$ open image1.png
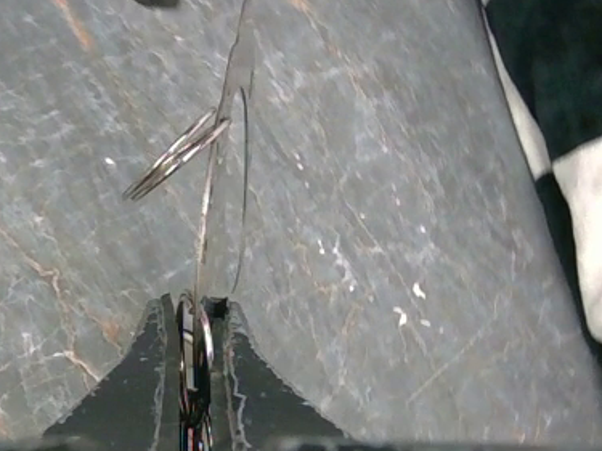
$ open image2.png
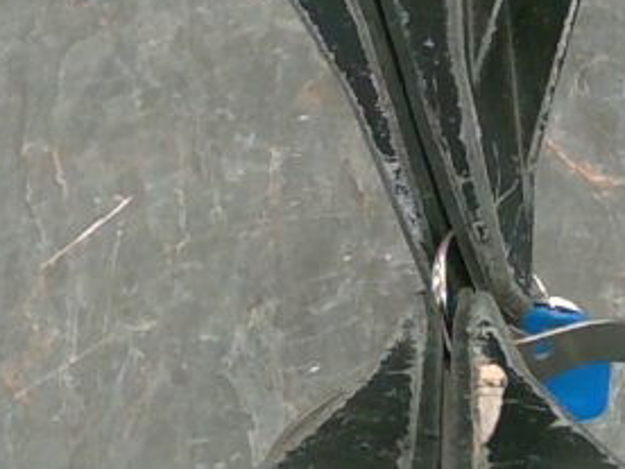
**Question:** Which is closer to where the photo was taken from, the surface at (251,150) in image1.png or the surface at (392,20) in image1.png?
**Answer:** the surface at (251,150) in image1.png

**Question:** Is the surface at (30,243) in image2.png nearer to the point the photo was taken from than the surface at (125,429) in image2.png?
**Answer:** no

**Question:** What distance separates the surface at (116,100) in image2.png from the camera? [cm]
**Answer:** Close to 71 centimeters.

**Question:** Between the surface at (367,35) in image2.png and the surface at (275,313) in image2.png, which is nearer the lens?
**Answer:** Closer: the surface at (367,35) in image2.png

